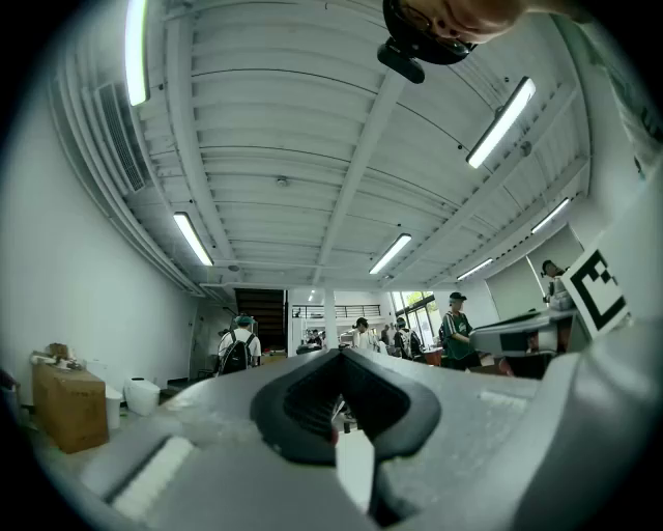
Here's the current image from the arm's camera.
Looking at this photo, what's the depth of pixel 327,276?
A: 236 cm
B: 376 cm
Answer: B
Looking from the camera, how much further away is pixel 271,328 than pixel 450,208?
A: 69 cm
B: 213 cm
C: 122 cm
Answer: B
What's the front-to-back distance from pixel 393,170 to pixel 297,333, relative to the camera?
A: 434 cm
B: 851 cm
C: 221 cm
D: 1670 cm
Answer: C
Depth reading at pixel 230,172?
A: 73 cm
B: 245 cm
C: 134 cm
Answer: C
Is pixel 387,272 less than 810 cm from the camera?
A: No
B: Yes
Answer: B
Based on this photo, what's the distance between pixel 297,333 and pixel 393,170?
A: 188 cm
B: 389 cm
Answer: B
